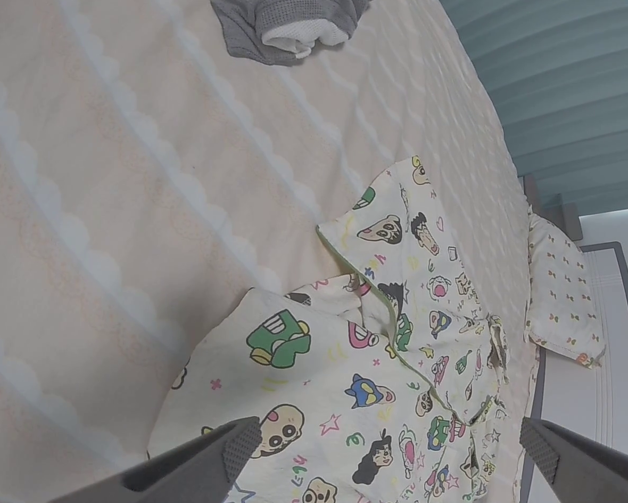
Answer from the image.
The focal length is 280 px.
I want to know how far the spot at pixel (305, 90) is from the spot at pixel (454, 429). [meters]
Estimated: 0.499 m.
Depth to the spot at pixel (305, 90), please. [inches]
11.1 in from the camera.
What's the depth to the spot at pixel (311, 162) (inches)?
That's 10.4 in.
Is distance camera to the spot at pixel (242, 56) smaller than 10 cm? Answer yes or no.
no
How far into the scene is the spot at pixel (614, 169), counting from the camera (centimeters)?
About 91.6 cm from the camera.
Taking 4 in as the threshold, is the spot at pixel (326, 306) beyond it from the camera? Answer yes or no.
yes
